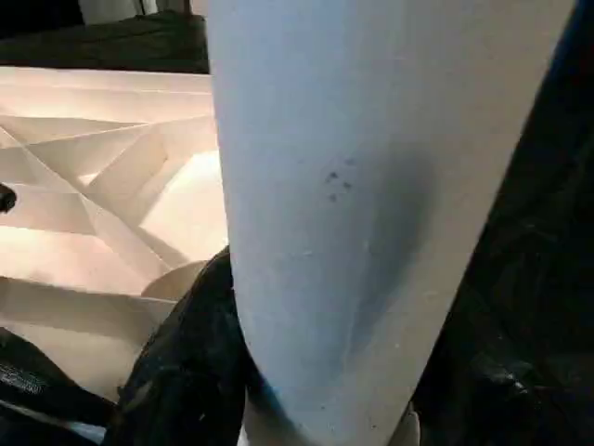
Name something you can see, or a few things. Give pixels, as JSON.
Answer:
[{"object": "leg", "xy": [343, 185]}]

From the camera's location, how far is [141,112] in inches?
13.45

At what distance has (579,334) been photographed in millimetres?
180

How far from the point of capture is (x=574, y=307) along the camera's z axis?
0.192 meters
